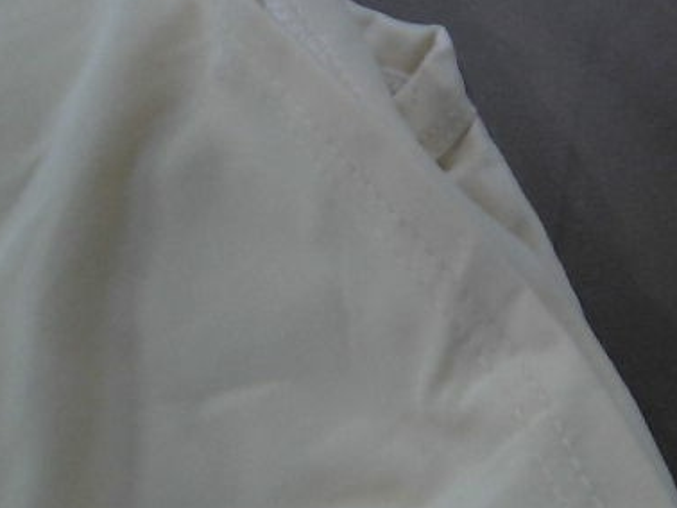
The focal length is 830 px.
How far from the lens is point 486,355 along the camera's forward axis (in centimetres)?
17.3

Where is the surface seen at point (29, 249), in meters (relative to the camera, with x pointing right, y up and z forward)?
(-0.075, 0.001, 0.212)

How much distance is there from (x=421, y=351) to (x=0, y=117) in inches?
4.85

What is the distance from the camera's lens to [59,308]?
8.25 inches

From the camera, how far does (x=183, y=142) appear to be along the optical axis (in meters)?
0.204

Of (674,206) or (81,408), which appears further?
(81,408)

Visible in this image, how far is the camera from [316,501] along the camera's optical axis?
184 mm

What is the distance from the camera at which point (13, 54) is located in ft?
0.724

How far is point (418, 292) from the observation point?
182 millimetres

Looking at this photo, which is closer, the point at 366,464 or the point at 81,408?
the point at 366,464

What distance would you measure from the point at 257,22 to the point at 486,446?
0.366 ft

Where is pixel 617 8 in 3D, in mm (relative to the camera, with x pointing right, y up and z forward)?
(62, 55, 182)

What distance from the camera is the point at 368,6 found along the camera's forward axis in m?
0.198

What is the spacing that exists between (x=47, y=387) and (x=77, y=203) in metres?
0.046

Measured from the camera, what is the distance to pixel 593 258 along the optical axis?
0.180 meters

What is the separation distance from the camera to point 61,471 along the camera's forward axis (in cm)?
20.8

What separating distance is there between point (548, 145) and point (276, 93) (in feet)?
0.211

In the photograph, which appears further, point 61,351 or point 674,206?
point 61,351

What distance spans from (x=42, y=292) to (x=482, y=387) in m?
0.111

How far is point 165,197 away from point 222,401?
0.051 meters

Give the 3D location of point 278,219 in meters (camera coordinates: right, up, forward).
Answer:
(-0.014, 0.008, 0.196)
